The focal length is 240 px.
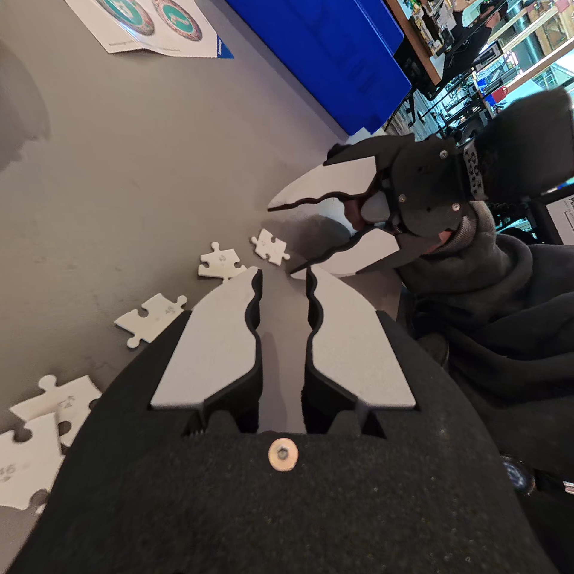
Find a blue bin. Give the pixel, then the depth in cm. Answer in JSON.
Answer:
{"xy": [326, 53], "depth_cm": 31.7}

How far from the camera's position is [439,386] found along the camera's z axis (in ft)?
0.218

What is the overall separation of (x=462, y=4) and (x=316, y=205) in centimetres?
240.1

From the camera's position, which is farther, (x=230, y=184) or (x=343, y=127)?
(x=343, y=127)

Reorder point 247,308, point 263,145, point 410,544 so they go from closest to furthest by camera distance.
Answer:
point 410,544
point 247,308
point 263,145

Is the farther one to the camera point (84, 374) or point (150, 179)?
point (150, 179)

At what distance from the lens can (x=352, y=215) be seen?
0.811 ft

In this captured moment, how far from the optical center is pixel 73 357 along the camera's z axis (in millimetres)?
117

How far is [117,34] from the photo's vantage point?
18.8 centimetres

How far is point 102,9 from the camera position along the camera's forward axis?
0.188m

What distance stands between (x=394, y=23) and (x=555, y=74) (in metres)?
7.066

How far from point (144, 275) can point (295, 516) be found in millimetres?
146

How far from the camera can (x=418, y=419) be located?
0.059 metres

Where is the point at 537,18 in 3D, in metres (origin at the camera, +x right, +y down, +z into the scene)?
(4.250, -4.544, 4.083)

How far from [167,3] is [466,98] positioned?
18.356 ft

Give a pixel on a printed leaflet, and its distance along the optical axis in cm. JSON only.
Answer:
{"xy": [149, 28], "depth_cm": 21.1}

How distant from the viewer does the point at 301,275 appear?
21.8 centimetres

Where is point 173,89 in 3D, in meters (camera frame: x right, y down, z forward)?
(-0.097, -0.169, 0.207)

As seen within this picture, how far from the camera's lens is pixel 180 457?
48 millimetres
